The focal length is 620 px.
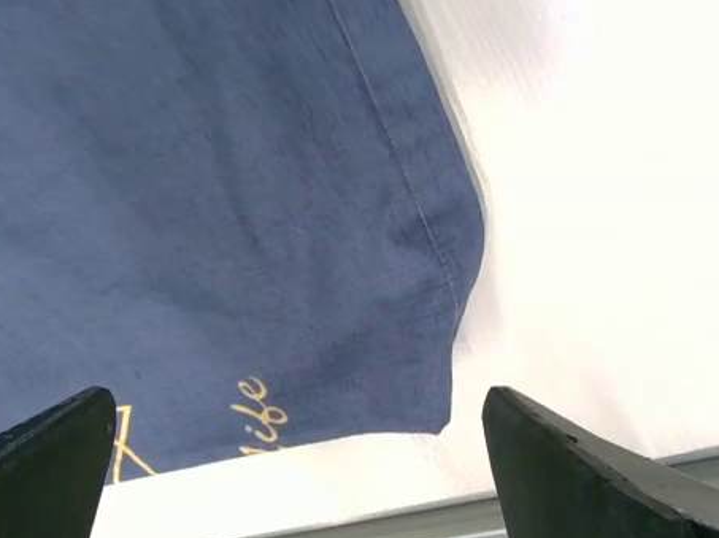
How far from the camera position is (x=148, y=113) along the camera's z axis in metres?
0.233

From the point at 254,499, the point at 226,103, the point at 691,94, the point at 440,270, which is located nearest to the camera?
the point at 691,94

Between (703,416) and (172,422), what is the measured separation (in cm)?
25.4

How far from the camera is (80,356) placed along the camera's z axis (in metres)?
0.310

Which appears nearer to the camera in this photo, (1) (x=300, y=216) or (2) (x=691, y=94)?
(2) (x=691, y=94)

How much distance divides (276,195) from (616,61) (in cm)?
12.4

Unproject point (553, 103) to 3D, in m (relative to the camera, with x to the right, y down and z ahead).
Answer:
(0.063, -0.054, 0.212)

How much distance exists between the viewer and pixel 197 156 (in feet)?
0.785

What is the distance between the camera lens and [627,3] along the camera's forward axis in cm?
19.4

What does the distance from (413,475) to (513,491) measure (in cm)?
20.0

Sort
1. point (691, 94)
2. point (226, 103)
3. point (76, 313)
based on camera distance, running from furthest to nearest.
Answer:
point (76, 313), point (226, 103), point (691, 94)

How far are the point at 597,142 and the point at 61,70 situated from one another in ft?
0.639

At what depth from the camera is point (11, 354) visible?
1.042 feet

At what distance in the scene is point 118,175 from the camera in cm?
25.0

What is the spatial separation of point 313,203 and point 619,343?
136 millimetres

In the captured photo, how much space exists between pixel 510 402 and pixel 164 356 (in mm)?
210

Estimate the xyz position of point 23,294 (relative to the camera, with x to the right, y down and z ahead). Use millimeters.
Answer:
(-165, 12, 292)

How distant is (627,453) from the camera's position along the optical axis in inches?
4.04

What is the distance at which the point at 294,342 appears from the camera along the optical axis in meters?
0.281

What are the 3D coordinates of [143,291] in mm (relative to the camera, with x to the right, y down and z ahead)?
(-99, 10, 279)

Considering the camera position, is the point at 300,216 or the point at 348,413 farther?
the point at 348,413

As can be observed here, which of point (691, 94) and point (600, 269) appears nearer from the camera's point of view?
point (691, 94)

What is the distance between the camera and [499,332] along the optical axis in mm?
264
